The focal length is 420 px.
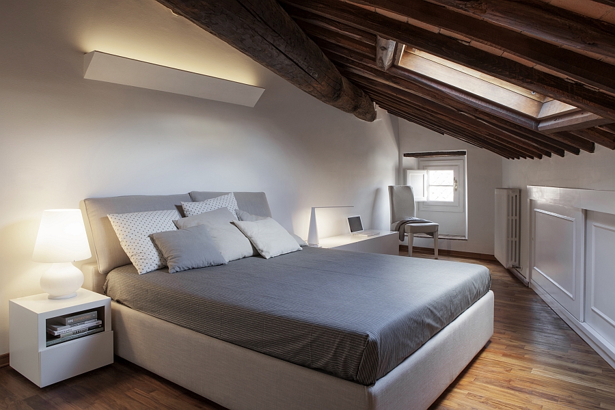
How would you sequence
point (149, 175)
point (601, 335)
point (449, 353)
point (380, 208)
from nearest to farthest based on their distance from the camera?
point (449, 353)
point (601, 335)
point (149, 175)
point (380, 208)

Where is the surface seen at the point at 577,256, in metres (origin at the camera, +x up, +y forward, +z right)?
(-0.39, 3.23, 2.06)

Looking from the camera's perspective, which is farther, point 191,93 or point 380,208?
point 380,208

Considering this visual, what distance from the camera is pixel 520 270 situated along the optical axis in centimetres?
519

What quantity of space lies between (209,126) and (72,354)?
2.23 m

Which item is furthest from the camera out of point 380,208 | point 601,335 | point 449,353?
point 380,208

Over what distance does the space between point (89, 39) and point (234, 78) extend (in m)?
1.40

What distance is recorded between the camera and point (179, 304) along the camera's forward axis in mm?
2393

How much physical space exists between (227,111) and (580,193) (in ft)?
10.1

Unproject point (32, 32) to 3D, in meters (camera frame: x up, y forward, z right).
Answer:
(1.14, 2.81, -1.82)

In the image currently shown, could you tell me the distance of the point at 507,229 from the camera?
17.3 ft

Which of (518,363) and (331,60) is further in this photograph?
(331,60)

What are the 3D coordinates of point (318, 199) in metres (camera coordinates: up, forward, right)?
(0.07, 5.41, 0.14)

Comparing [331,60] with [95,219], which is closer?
[95,219]

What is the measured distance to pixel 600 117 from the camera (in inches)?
80.0

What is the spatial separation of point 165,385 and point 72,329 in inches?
26.8

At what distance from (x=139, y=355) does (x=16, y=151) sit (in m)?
1.54

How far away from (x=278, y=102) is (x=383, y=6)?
3.09m

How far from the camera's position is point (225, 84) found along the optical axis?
3.81 m

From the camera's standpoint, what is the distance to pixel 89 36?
10.1 ft

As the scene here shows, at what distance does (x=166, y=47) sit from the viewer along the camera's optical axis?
359 centimetres

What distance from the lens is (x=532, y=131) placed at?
3031mm

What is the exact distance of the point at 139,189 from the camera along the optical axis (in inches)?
135
